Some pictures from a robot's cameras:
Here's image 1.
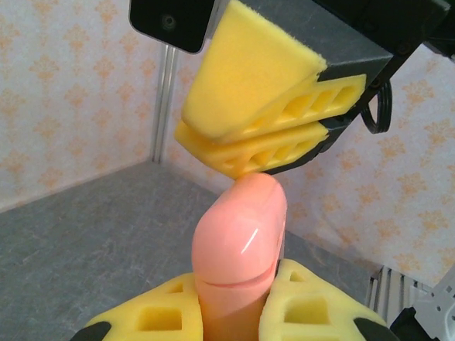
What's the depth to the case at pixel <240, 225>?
7.2cm.
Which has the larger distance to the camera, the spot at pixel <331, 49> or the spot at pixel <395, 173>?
The spot at pixel <395, 173>.
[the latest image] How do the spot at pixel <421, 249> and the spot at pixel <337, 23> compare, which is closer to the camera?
The spot at pixel <337, 23>.
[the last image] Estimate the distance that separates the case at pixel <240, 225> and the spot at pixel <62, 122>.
72.6cm.
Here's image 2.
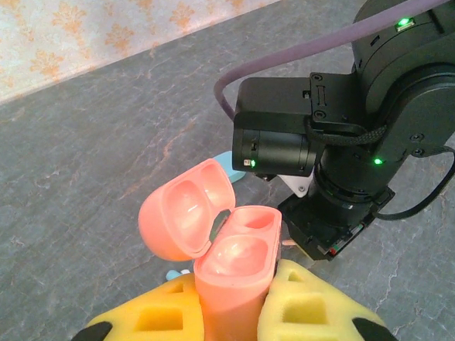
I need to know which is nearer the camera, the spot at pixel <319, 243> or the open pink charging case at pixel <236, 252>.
The open pink charging case at pixel <236, 252>.
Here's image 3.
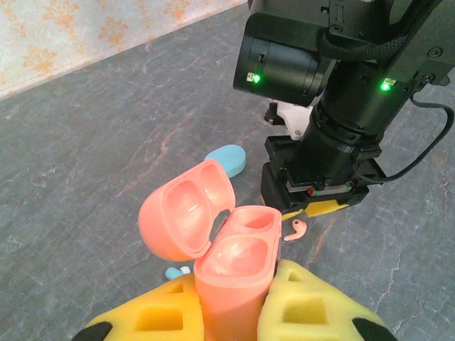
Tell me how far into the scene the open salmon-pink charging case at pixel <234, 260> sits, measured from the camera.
8.6cm.
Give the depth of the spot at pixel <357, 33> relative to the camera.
18.1cm.
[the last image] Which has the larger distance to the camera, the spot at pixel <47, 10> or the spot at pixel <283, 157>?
The spot at pixel <47, 10>.
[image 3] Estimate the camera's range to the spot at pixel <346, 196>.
28.0cm.
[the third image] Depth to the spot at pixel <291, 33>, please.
18.7cm.
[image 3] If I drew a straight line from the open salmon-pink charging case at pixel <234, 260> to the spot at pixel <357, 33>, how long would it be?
16.3cm.
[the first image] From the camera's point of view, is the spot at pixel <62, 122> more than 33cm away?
Yes.
